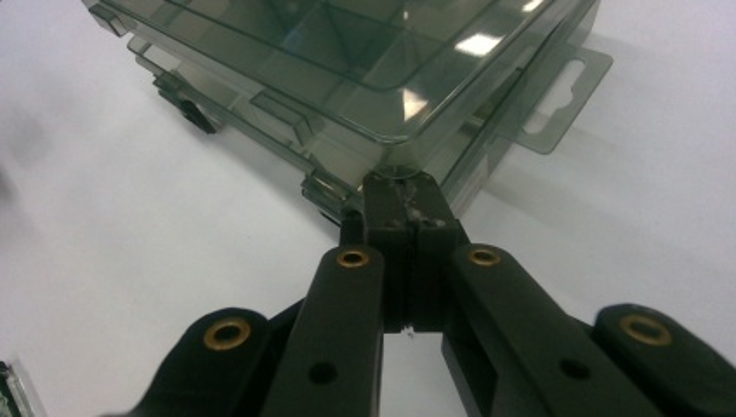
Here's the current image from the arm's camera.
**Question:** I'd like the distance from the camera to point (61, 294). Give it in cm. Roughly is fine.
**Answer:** Roughly 20 centimetres from the viewpoint.

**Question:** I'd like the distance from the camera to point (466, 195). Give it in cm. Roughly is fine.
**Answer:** Roughly 14 centimetres from the viewpoint.

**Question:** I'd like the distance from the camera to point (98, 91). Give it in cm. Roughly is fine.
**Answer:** Roughly 27 centimetres from the viewpoint.

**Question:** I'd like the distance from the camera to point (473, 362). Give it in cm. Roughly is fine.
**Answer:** Roughly 7 centimetres from the viewpoint.

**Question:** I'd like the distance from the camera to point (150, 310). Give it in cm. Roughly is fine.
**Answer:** Roughly 18 centimetres from the viewpoint.

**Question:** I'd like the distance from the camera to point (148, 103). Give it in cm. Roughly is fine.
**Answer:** Roughly 25 centimetres from the viewpoint.

